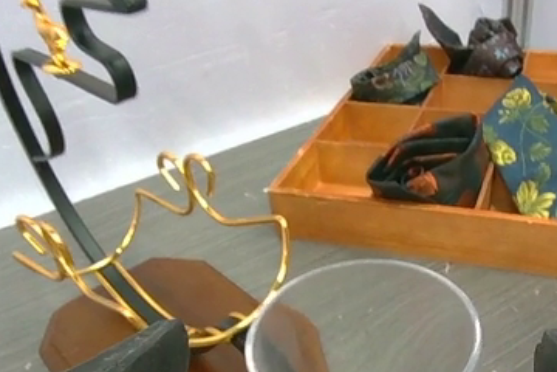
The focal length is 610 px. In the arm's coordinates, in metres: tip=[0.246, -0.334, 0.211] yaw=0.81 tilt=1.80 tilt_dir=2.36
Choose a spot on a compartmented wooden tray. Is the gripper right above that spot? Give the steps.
Compartmented wooden tray: at (446, 228)
Where the gripper would land: below the picture
Gap right in the picture ≈ 0.054 m
Gap up in the picture ≈ 0.281 m
Picture right, in the arm's axes = (cos(yaw), sin(yaw)) = (cos(0.81), sin(0.81)) = (0.689, 0.724)
Picture up, in the arm's axes = (-sin(yaw), cos(yaw)) = (-0.724, 0.689)
Move = gap right × picture right + gap up × picture up = 0.054 × (0.689, 0.724) + 0.281 × (-0.724, 0.689) = (-0.166, 0.233) m
Target = tip + move = (0.246, -0.334) + (-0.166, 0.233) = (0.080, -0.101) m
Distance to move = √((-0.166)² + 0.233²) = 0.286 m
Lined up (within 0.02 m)? 0.286 ≥ 0.02, so no
